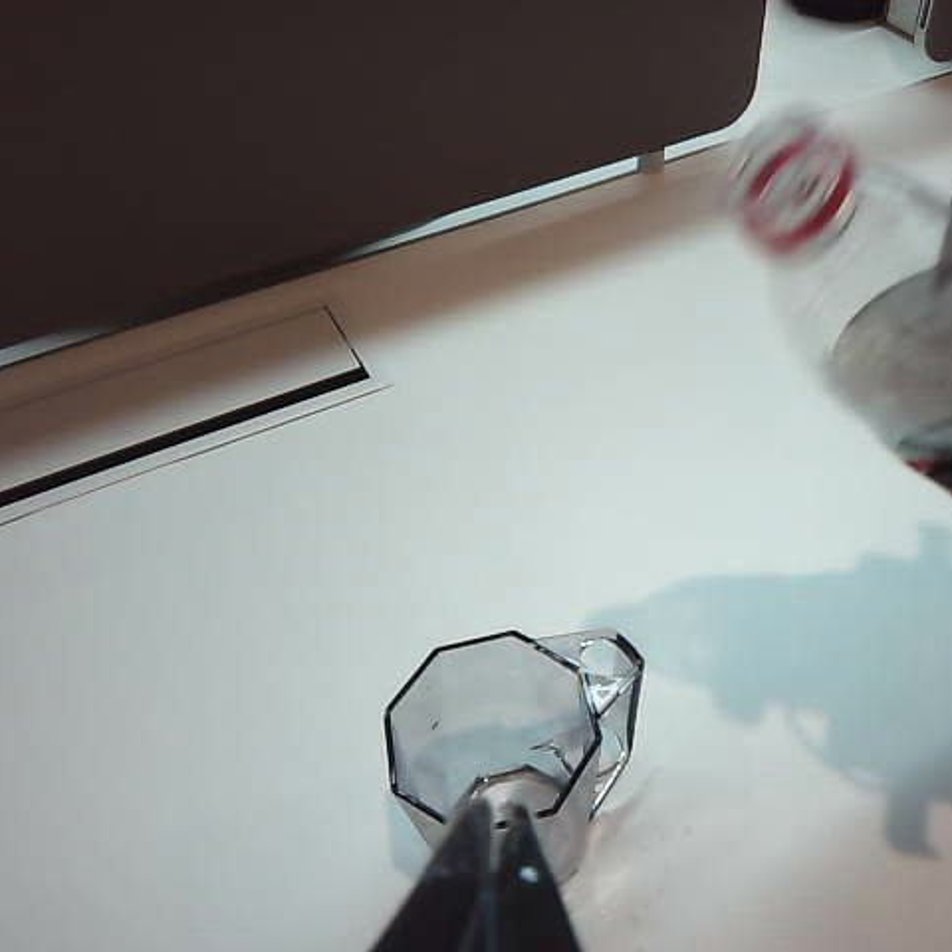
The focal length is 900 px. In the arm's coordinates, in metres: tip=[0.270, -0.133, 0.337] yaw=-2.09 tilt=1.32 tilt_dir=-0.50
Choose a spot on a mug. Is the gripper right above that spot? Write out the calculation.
Mug: pixel (500, 724)
Where the gripper would land: below the image
Gap right in the image: about -0.044 m
Gap up in the image: about 0.168 m
Image right, in the arm's axes = (cos(yaw), sin(yaw)) = (cos(-2.09), sin(-2.09)) = (-0.496, -0.868)
Image up, in the arm's axes = (-sin(yaw), cos(yaw)) = (0.868, -0.496)
Move = gap right * image right + gap up * image up = -0.044 * (-0.496, -0.868) + 0.168 * (0.868, -0.496) = (0.168, -0.045) m
Goal = tip + move = (0.270, -0.133) + (0.168, -0.045) = (0.438, -0.178) m
Distance to move = sqrt(0.168^2 + (-0.045)^2) = 0.174 m
Lined up (within 0.02 m)? 0.174 >= 0.02, so no
